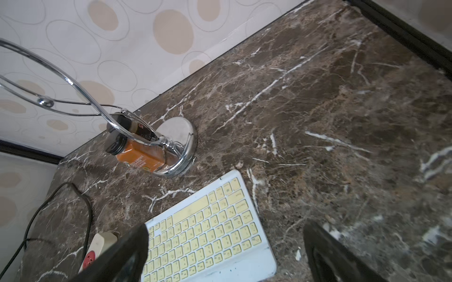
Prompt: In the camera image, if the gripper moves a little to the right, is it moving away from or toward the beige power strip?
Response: Away from

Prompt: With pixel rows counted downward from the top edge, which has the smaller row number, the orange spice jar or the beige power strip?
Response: The orange spice jar

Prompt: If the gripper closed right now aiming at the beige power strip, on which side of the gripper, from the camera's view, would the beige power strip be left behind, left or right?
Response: Left

